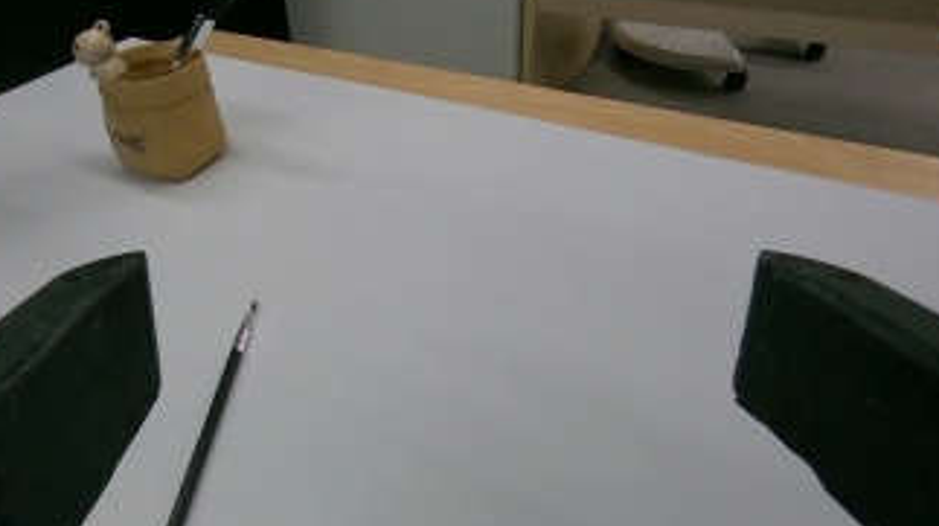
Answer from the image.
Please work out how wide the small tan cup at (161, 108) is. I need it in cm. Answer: Around 7.3 cm.
